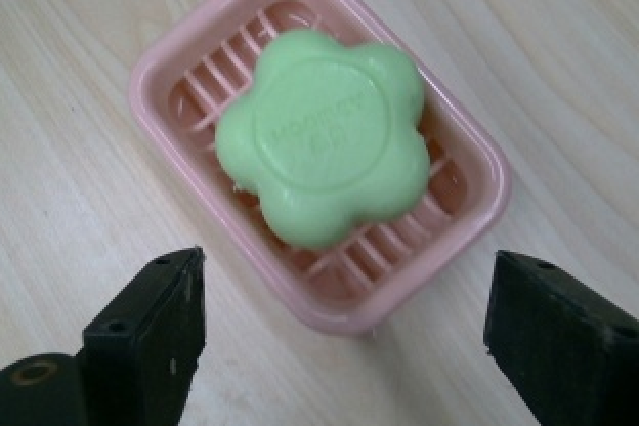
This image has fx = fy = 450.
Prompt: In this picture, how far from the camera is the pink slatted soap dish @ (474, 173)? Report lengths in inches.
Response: ~5.8 in.

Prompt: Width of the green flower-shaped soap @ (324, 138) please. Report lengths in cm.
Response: ~6.2 cm.

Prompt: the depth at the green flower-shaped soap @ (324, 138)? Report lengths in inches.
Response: ~4.9 in.

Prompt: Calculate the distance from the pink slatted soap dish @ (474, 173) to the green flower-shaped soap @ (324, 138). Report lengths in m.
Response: ~0.056 m.

